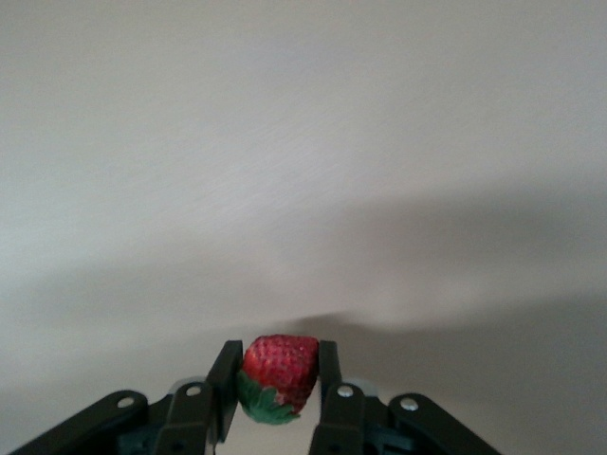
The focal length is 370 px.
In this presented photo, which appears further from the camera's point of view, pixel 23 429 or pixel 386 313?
pixel 23 429

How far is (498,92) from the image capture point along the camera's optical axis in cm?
16.0

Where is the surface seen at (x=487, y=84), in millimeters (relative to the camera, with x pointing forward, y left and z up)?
(161, -80, 64)

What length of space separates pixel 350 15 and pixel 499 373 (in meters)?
0.183

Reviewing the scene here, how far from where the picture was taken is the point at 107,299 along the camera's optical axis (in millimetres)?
218

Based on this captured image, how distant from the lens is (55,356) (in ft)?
0.759

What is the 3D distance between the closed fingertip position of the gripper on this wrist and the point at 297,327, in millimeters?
30

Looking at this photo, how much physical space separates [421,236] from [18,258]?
24.4 cm

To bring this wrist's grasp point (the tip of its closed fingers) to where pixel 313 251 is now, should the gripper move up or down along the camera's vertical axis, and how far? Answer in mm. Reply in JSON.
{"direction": "up", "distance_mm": 48}

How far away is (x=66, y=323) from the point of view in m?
0.226

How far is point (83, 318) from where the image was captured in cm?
22.3

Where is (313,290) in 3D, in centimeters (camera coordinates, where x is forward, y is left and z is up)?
(18.8, -0.4, -3.2)

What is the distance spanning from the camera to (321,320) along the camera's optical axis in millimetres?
189

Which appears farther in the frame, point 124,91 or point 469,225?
point 124,91

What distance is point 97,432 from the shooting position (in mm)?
97

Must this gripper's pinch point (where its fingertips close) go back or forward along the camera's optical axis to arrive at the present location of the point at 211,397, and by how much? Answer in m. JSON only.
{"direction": "back", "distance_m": 0.049}

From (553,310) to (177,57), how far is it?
22.2cm

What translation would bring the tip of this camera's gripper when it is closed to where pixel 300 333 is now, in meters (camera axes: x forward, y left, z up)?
(0.029, -0.008, 0.005)

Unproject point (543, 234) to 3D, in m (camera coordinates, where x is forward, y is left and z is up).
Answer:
(0.162, -0.106, -0.003)

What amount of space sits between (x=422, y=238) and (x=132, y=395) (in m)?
0.134

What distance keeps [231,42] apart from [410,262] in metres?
0.141

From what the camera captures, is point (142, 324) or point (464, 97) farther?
point (142, 324)

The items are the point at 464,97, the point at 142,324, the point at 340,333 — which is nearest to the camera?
the point at 464,97

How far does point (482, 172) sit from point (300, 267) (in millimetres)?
97

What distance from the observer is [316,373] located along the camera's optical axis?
139 millimetres

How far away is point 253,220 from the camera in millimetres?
192

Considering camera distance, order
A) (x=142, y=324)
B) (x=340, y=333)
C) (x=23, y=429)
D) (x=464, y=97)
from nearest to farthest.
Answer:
(x=464, y=97)
(x=340, y=333)
(x=142, y=324)
(x=23, y=429)
